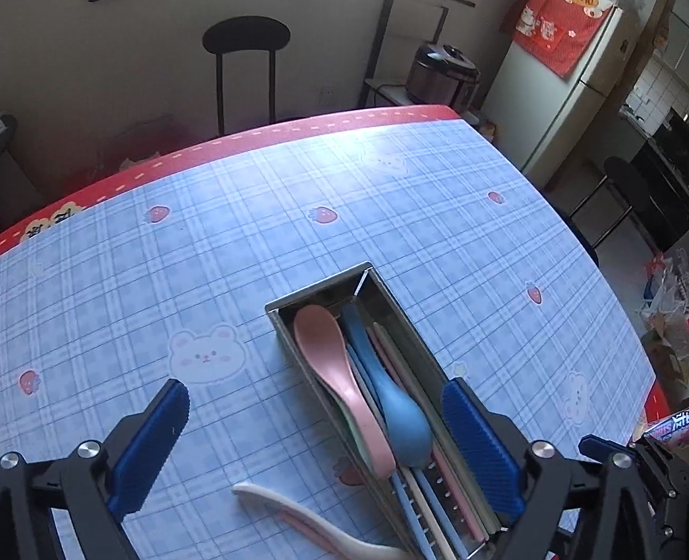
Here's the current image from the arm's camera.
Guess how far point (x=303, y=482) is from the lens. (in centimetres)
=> 20.8 cm.
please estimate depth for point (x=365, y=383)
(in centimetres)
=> 25.4 cm.
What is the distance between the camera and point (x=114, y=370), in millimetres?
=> 214 mm.
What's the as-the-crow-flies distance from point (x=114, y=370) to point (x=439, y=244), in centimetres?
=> 35.2 cm.
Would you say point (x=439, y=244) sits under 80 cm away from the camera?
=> Yep.
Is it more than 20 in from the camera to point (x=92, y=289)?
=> Nope.
